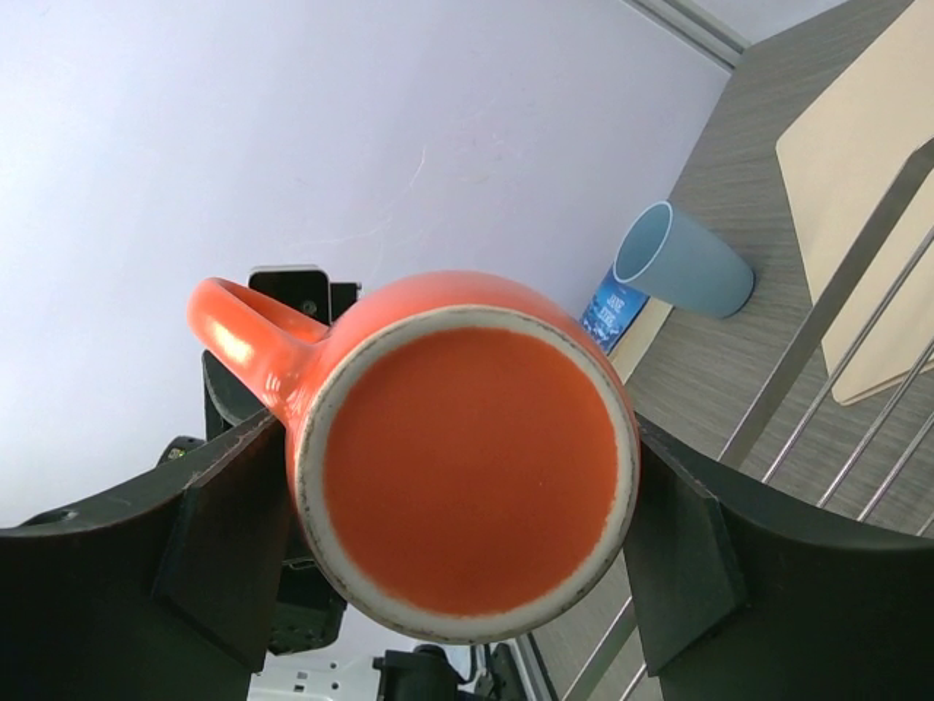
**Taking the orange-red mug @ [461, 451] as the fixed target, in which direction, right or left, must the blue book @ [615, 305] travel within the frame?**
left

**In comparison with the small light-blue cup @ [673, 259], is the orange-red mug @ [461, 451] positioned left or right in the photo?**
left

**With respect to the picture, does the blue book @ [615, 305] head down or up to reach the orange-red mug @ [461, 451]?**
down

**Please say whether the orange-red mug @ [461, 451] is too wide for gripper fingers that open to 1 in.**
Yes.

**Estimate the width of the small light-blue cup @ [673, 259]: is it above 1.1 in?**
Yes.

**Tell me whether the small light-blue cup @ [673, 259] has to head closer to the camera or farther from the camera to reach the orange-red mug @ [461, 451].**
closer

